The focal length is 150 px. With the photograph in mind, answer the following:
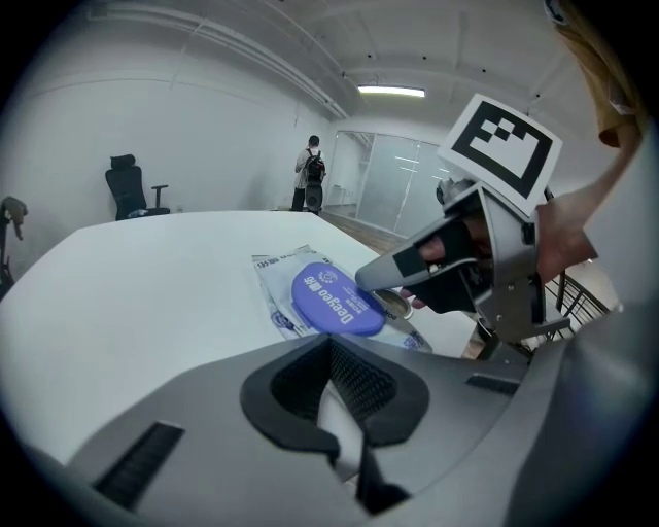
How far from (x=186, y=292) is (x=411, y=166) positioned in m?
4.300

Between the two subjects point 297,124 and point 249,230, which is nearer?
point 249,230

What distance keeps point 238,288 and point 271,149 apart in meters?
3.344

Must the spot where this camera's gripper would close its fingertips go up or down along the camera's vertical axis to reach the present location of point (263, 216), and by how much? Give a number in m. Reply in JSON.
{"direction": "up", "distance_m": 0.195}

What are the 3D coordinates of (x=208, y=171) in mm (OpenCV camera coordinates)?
(-1756, -1326, 1776)

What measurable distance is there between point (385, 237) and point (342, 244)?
3.414 meters

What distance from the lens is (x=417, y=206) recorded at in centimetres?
334.3

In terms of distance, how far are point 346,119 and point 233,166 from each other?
3.304 metres

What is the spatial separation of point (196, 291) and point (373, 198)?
13.933 feet

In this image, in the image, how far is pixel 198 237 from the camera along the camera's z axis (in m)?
0.273

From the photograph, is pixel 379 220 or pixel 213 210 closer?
pixel 213 210

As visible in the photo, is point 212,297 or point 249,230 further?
point 249,230

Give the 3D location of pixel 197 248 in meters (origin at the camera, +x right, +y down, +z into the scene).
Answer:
(-0.240, -0.023, 0.238)

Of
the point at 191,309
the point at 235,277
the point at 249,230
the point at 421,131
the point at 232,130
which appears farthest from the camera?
the point at 421,131

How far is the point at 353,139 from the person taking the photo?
3.497 m

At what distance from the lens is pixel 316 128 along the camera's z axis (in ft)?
10.515

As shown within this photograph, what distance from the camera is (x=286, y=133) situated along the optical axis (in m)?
2.610

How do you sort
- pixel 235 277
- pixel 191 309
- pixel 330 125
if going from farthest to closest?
pixel 330 125 → pixel 235 277 → pixel 191 309

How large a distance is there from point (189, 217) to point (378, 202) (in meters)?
4.081

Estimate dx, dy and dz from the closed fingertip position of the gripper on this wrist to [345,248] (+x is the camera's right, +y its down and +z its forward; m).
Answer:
(0.034, -0.082, 0.250)

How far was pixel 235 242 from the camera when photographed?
0.943 ft

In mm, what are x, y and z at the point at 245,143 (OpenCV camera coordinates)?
(-1362, -1959, 2049)

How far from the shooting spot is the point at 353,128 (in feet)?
10.958

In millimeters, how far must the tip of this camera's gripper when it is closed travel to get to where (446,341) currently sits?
172

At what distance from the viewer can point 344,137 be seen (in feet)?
11.801

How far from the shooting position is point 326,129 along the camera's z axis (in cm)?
350.4

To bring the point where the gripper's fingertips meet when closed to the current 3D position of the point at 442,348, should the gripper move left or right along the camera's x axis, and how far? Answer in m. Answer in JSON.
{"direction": "right", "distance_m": 0.139}
